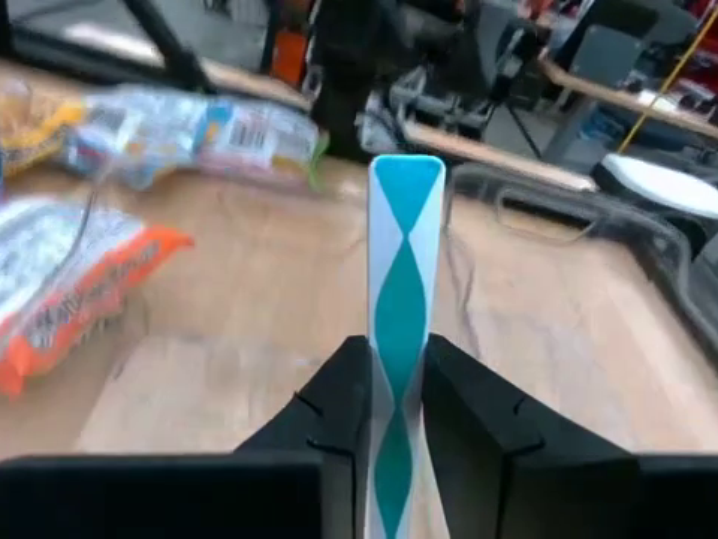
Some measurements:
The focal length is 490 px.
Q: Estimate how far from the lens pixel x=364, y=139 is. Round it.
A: Depth: 21 inches.
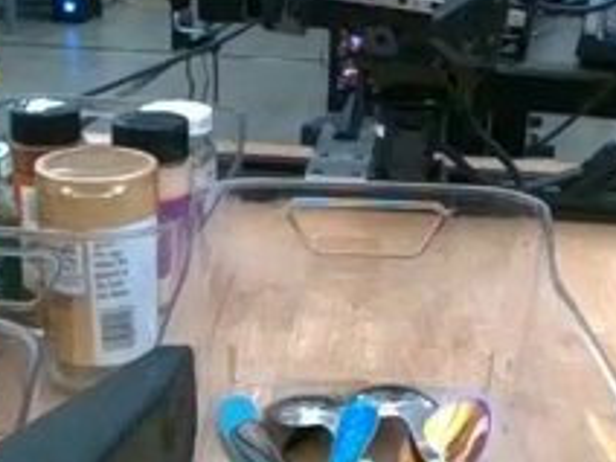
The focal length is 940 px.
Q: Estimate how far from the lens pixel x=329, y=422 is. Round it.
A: Depth: 17 inches.
